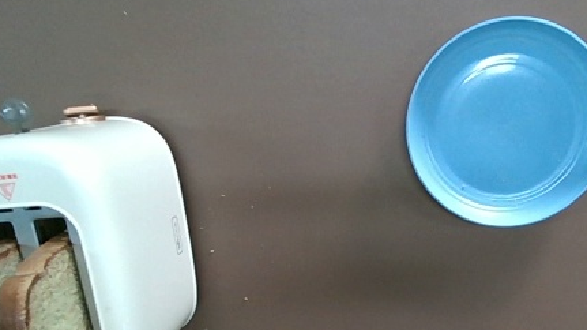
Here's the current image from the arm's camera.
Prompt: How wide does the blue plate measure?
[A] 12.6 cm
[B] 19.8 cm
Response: [B]

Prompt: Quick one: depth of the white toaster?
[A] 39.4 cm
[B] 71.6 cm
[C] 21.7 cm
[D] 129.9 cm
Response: [A]

